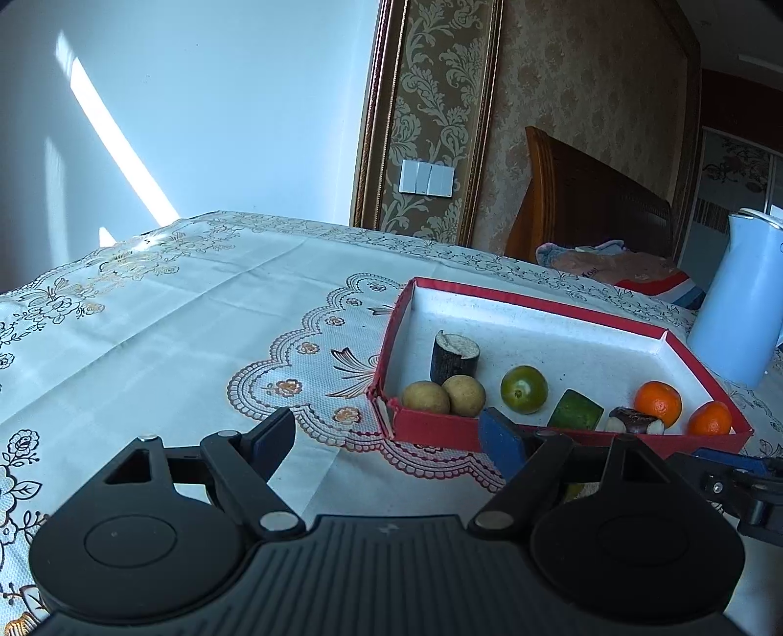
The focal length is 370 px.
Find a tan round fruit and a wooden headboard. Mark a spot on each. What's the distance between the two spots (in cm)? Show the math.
Tan round fruit: pixel (428, 396), depth ≈ 21.1 cm
Wooden headboard: pixel (577, 202), depth ≈ 123.7 cm
Difference in the image plane ≈ 89.0 cm
Depth difference = 123.7 - 21.1 = 102.6 cm
Total distance = √(difference in the image plane² + depth difference²) = √(89.0² + 102.6²) = 135.8 cm
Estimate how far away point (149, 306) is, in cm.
30.4
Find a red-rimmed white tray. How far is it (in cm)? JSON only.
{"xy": [596, 354], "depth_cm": 33.2}
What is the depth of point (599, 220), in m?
1.36
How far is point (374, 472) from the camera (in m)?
0.18
